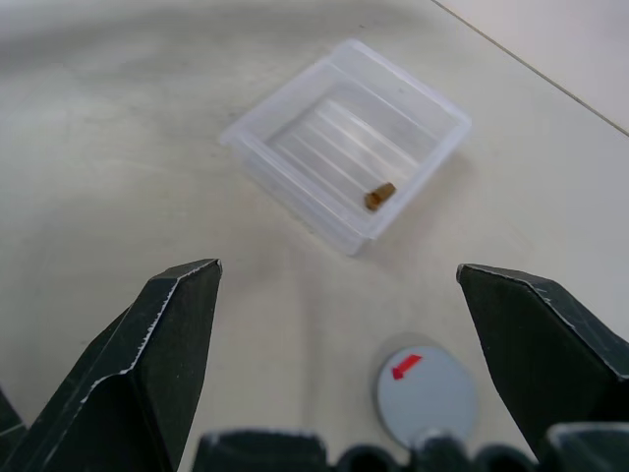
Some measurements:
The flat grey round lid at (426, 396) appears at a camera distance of 18.8 centimeters.
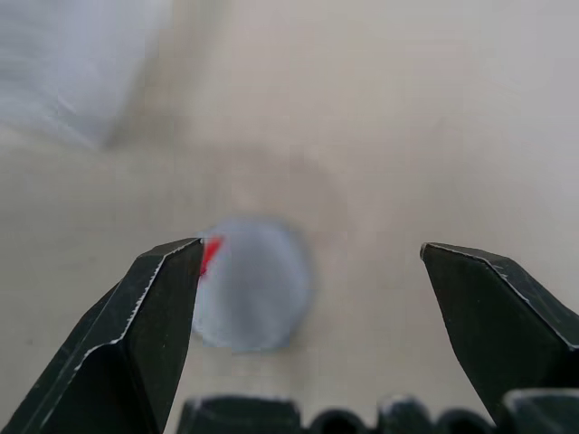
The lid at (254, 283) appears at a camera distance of 12.9 centimeters.
